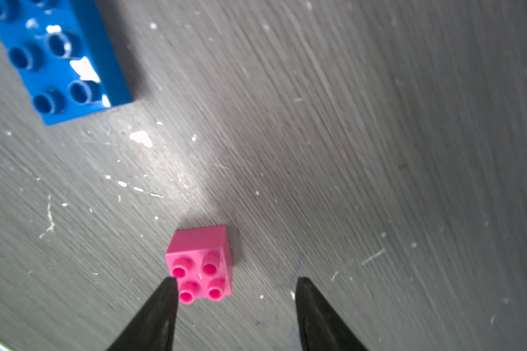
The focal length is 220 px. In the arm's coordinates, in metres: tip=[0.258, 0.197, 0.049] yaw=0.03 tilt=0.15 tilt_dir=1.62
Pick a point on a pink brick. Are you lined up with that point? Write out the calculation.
Pink brick: pixel (199, 263)
Going straight down, the gripper lands at: (245, 231)
Offset right in the image ≈ -0.023 m
Offset up in the image ≈ -0.003 m
Image right, in the arm's axes = (cos(yaw), sin(yaw)) = (cos(0.03), sin(0.03)) = (1.000, 0.030)
Image up, in the arm's axes = (-sin(yaw), cos(yaw)) = (-0.030, 1.000)
Move = offset right × image right + offset up × image up = -0.023 × (1.000, 0.030) + (-0.003) × (-0.030, 1.000) = (-0.023, -0.004) m
Target = tip + move = (0.258, 0.197) + (-0.023, -0.004) = (0.235, 0.193) m
Length of the move = √((-0.023)² + (-0.004)²) = 0.023 m
Lined up (within 0.02 m)? 0.023 ≥ 0.02, so no
